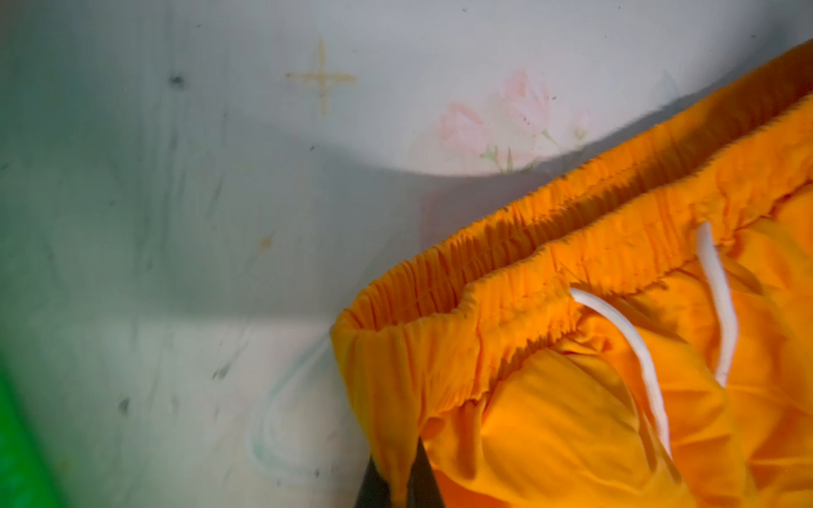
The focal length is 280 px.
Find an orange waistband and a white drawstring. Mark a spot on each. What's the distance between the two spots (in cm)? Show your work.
Orange waistband: pixel (729, 168), depth ≈ 14.8 cm
White drawstring: pixel (707, 252), depth ≈ 14.8 cm
Difference in the image plane ≈ 4.2 cm
Depth difference = 14.8 − 14.8 = 0.0 cm
Distance = √(difference in the image plane² + depth difference²) = √(4.2² + 0.0²) = 4.2 cm
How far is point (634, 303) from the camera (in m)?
0.15
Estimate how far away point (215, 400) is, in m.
0.13
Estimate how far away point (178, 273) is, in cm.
12.5
